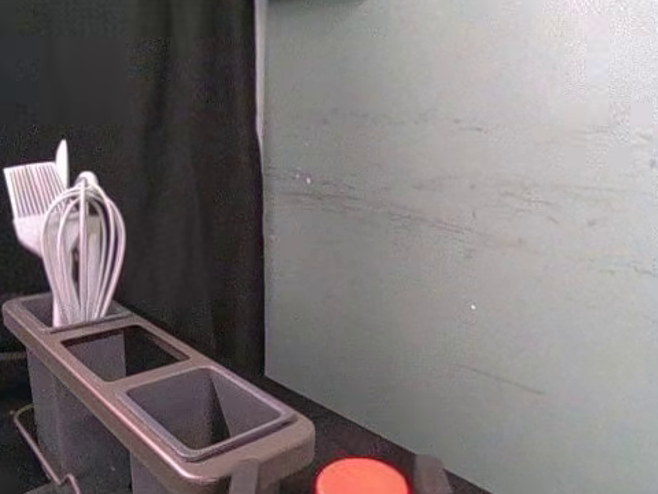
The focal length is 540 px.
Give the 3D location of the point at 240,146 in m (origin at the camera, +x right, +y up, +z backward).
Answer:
(-0.156, 0.176, -0.952)

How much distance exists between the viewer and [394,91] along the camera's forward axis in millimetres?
785

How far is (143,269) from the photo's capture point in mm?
947

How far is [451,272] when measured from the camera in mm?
761

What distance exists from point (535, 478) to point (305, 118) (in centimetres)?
63.9

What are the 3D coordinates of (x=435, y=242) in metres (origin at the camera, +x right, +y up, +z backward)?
(0.149, 0.006, -0.773)

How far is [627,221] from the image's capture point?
61.0cm

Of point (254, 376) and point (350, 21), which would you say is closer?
point (254, 376)

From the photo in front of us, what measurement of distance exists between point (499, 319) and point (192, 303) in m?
0.562

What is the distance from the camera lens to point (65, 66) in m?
0.803

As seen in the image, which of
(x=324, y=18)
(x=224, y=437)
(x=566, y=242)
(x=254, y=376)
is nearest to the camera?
(x=224, y=437)

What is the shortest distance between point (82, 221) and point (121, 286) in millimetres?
692

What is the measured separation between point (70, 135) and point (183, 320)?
1.247ft

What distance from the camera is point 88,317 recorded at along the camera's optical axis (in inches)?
12.52

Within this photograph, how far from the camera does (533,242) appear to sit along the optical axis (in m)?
0.680

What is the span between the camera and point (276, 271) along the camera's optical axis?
39.65 inches

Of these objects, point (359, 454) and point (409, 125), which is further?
point (409, 125)

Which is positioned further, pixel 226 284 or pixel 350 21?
pixel 226 284

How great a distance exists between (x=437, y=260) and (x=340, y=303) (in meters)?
0.206

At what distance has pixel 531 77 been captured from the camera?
65.8 cm

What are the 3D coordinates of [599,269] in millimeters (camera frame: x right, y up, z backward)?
(311, -27, -634)

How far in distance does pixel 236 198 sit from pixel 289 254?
13.9 cm

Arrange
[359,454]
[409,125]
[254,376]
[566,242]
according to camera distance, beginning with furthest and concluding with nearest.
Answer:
[409,125], [566,242], [254,376], [359,454]
